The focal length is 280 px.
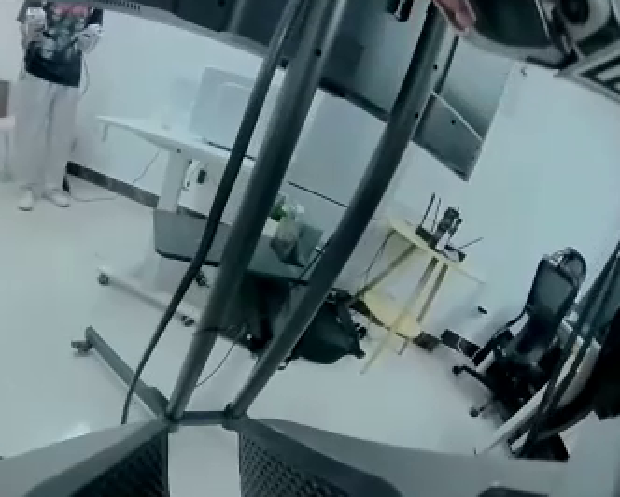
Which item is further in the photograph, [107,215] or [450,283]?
[450,283]

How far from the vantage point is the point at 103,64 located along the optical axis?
1.612 metres

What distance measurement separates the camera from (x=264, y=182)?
16.82 inches

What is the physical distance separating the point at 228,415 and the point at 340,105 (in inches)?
53.21

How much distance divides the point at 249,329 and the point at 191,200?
127.0 centimetres

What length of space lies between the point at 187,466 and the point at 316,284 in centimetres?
64.7

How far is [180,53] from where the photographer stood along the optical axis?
169.7 cm

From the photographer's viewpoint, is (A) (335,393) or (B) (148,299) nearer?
(B) (148,299)

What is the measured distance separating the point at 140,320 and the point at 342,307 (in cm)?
107.8

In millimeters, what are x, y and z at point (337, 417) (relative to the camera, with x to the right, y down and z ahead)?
(163, 749, 1191)

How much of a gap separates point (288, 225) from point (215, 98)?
0.532 m

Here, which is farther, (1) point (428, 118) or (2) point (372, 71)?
(1) point (428, 118)

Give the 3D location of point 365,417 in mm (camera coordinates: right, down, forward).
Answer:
(310, 796, 1284)

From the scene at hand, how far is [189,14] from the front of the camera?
0.341 meters

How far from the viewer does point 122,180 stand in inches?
78.10

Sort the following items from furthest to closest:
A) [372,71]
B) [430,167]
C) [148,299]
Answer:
[430,167] → [148,299] → [372,71]

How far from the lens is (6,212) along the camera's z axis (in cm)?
105.0

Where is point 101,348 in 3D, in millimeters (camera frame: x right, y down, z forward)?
(-675, 338, 722)

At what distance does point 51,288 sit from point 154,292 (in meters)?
0.485

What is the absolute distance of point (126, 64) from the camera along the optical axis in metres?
1.649

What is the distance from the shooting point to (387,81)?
21.05 inches

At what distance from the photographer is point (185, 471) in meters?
0.605

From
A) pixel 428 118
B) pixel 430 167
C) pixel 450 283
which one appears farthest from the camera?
pixel 450 283
